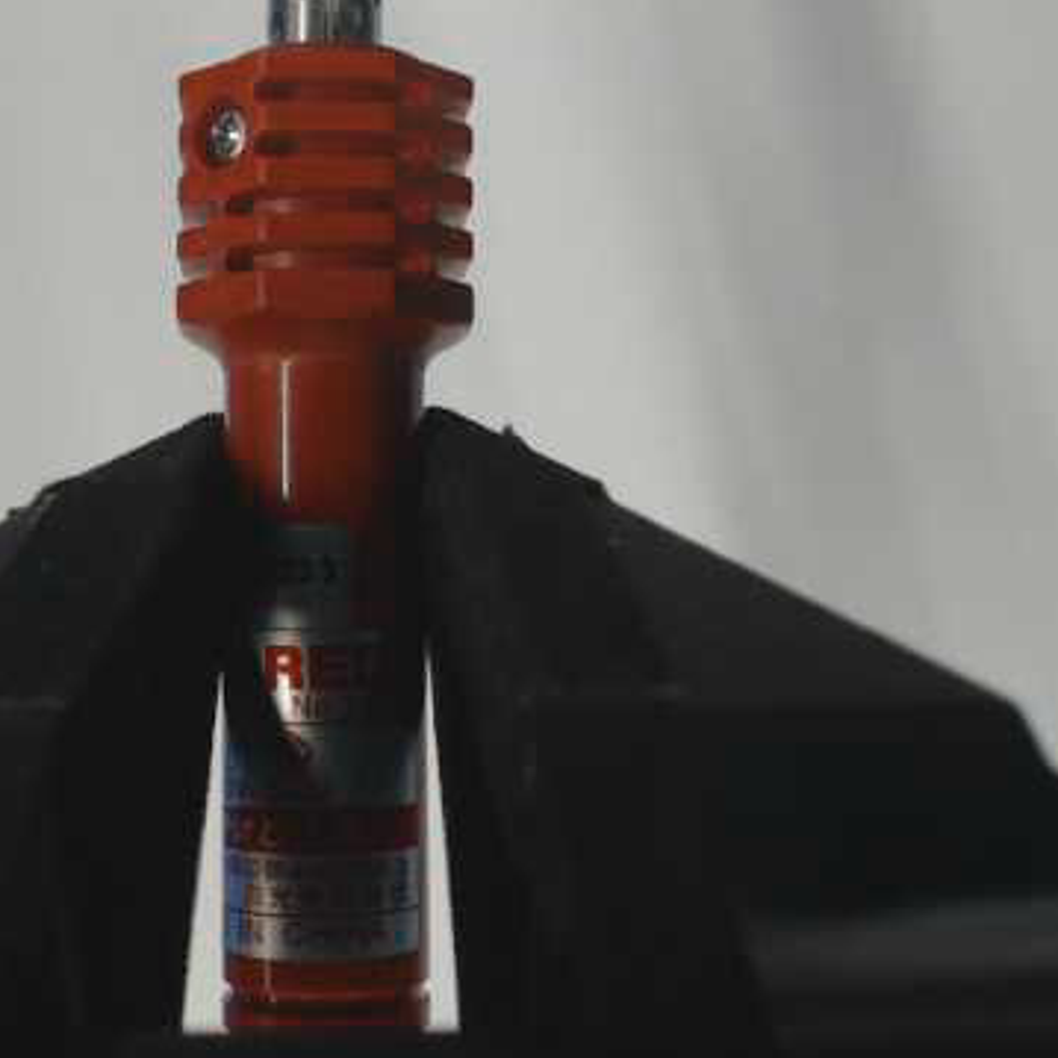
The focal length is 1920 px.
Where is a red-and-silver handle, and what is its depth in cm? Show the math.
Location: (325, 635)
Edge pixels: (201, 344), (440, 344)
Apparent span = 440 - 201 = 239 px
True span ≈ 1.9 cm
Depth = focal length × true span / apparent span = 1920 × 1.9 / 239 = 15.3 cm
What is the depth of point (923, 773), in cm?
7.8
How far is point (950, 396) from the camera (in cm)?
23.6
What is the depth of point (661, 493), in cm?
23.8
